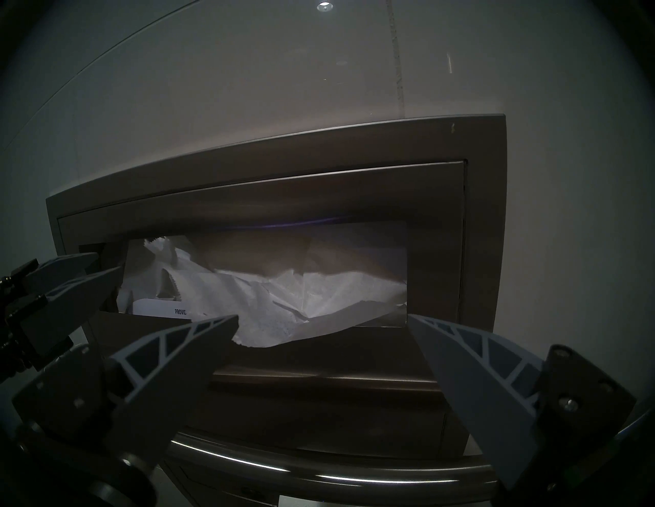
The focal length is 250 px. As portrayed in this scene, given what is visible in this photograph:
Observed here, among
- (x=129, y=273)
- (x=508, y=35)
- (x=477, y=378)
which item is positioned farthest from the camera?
(x=129, y=273)

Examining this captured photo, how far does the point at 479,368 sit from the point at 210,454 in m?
0.227

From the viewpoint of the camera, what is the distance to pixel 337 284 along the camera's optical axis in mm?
190

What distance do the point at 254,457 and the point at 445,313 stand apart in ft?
0.607

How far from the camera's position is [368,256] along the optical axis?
19.5cm

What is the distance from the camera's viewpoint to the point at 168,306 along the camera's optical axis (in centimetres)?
23.5

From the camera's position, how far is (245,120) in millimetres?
162

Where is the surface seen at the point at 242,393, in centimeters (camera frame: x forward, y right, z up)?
(24.8, -8.4, -15.0)

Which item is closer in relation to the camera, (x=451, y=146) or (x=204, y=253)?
(x=451, y=146)

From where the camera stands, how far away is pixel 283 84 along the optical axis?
0.151m

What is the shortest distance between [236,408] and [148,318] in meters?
0.134

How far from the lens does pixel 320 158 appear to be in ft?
0.499

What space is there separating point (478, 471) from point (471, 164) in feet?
0.685

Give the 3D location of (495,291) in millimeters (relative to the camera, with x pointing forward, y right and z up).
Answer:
(152, 113, -27)

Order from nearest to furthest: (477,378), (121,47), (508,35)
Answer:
(477,378), (508,35), (121,47)

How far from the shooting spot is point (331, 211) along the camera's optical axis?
6.31 inches

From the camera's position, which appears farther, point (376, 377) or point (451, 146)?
point (376, 377)

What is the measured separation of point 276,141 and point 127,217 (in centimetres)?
15.0

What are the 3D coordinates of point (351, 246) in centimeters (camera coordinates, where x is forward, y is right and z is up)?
(19.7, 2.2, 0.4)

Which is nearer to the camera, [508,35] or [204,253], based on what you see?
[508,35]

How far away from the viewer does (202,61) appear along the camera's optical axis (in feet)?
0.508

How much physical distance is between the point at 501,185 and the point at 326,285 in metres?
0.134

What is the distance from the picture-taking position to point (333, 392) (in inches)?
8.48
